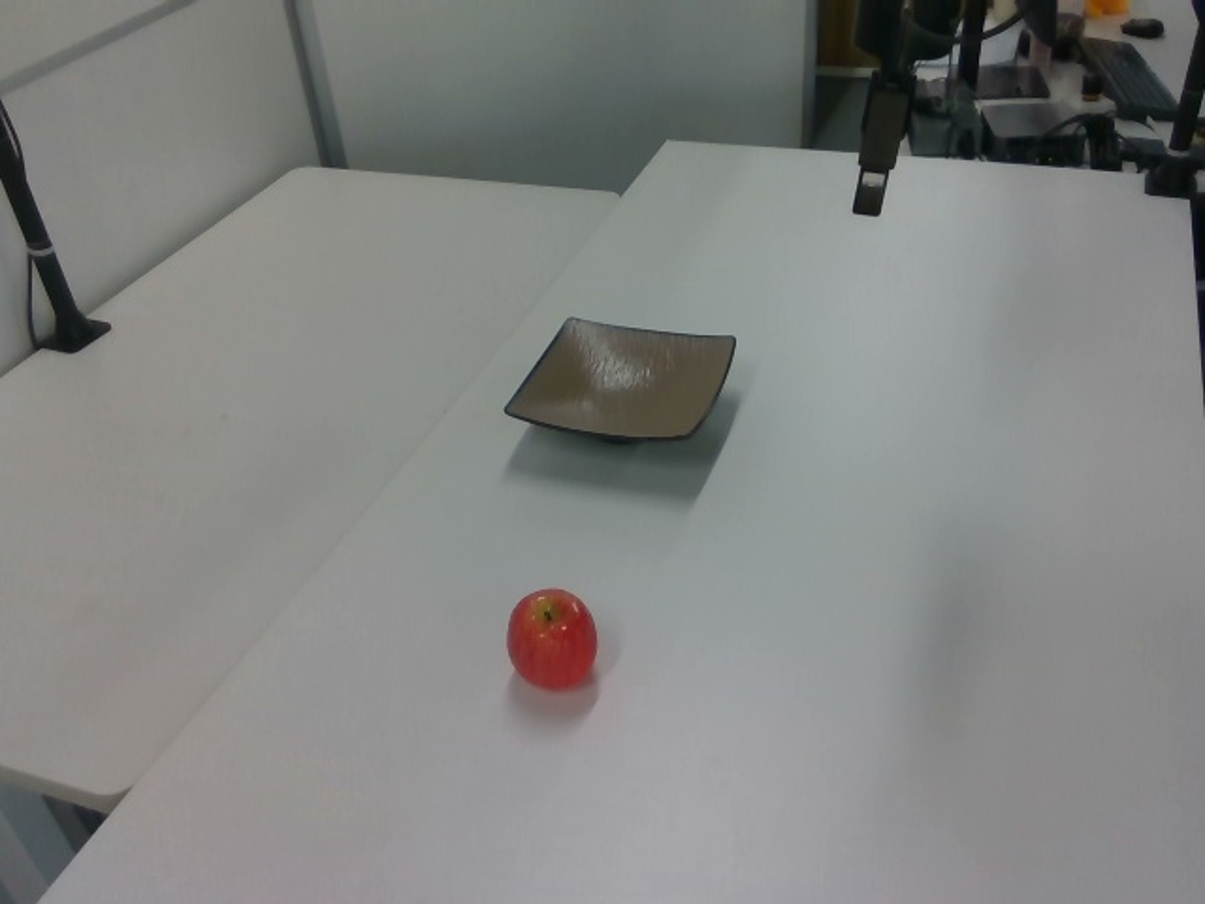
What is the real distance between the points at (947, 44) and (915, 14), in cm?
4.0
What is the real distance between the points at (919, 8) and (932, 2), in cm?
1.0
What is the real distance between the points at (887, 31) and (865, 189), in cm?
11.4
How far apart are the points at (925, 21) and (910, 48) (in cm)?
2.0
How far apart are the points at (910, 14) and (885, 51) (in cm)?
3.0
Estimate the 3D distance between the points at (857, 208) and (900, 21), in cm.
13.8
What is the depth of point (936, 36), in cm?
83.3
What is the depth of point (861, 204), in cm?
88.5
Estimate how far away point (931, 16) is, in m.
0.823
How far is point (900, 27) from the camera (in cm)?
82.8
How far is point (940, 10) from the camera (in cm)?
82.2
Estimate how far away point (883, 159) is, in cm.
84.5
